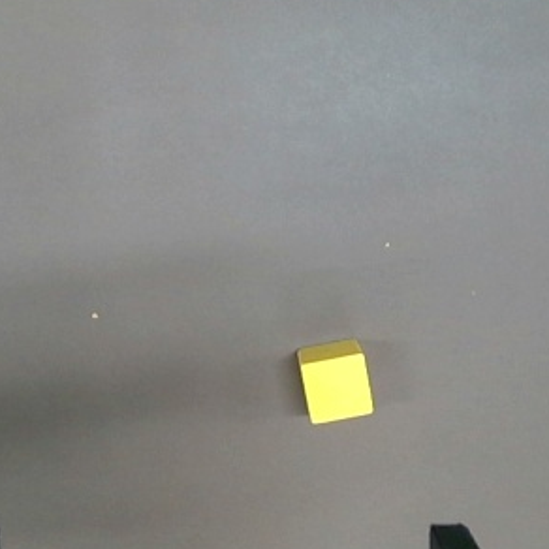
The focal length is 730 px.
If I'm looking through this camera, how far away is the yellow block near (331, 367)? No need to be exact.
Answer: 56 centimetres
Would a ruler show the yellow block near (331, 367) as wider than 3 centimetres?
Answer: yes
